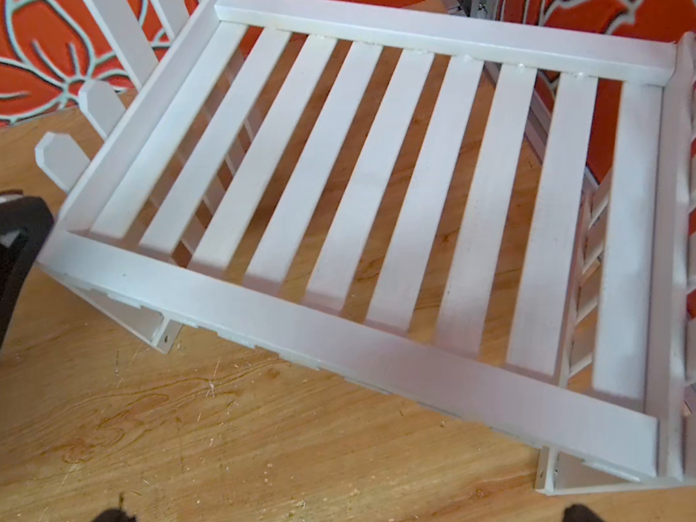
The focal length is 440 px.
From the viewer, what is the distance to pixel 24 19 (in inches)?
17.75

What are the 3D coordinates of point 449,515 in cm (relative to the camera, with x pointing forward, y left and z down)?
(27.0, -6.4, 15.0)

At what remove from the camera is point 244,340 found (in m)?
0.166

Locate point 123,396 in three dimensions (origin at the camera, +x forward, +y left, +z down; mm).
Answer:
(326, 170, 96)

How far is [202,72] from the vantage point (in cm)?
25.4

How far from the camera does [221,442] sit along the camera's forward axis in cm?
30.3

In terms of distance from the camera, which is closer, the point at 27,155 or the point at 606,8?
the point at 606,8

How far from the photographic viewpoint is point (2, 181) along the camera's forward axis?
1.471 ft

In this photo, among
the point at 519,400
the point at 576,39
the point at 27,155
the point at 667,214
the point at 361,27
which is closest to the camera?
the point at 519,400

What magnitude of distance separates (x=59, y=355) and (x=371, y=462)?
0.261 metres

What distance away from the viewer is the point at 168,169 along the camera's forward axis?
0.240 meters

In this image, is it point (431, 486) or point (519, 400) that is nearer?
point (519, 400)

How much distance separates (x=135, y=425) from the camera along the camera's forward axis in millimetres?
315

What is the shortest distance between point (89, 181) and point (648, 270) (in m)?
0.242

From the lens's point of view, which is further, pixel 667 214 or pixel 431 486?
pixel 431 486

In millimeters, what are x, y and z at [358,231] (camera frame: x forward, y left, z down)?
(196, -4, -12)

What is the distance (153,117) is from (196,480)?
21.9 cm

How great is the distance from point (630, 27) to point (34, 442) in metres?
0.536

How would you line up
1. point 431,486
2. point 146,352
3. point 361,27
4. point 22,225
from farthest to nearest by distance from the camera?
point 146,352, point 431,486, point 361,27, point 22,225

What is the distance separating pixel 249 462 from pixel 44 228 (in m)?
0.186

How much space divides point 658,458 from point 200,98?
0.825 feet

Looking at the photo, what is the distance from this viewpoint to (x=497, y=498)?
0.892 feet

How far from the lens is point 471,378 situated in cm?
14.8
